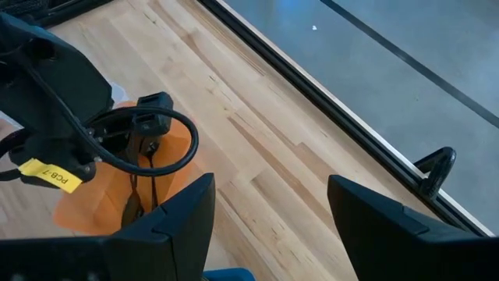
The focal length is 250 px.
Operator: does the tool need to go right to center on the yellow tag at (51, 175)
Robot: nope
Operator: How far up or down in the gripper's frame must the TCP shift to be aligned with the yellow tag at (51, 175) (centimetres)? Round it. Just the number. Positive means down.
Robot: 4
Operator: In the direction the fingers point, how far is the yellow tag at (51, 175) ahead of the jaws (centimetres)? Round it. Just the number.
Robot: 8
